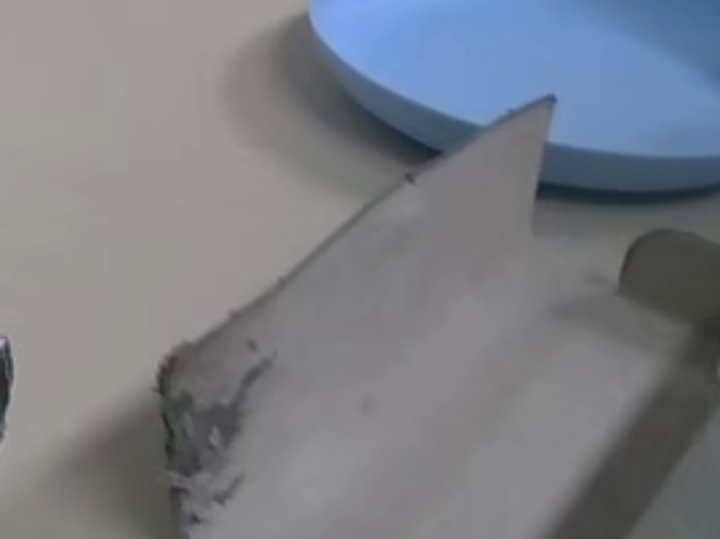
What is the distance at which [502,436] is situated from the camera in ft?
0.808

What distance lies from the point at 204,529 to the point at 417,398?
0.217 feet

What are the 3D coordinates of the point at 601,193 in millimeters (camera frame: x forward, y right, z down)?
(346, 77, -24)

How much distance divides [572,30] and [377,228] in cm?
25.4

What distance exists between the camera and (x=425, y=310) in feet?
0.881

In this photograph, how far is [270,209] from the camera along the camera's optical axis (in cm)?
31.7

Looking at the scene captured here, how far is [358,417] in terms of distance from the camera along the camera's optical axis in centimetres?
24.5

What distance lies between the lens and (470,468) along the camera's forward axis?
0.237 m

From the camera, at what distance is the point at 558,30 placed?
0.449 meters

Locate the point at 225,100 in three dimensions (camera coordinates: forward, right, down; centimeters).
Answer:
(37.3, -4.8, -6.0)

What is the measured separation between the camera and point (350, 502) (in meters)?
0.222

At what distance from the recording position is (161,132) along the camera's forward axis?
0.348 m

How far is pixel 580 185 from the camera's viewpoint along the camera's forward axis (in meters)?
0.334

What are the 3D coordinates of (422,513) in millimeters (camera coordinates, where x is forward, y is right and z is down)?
(223, 13, 52)
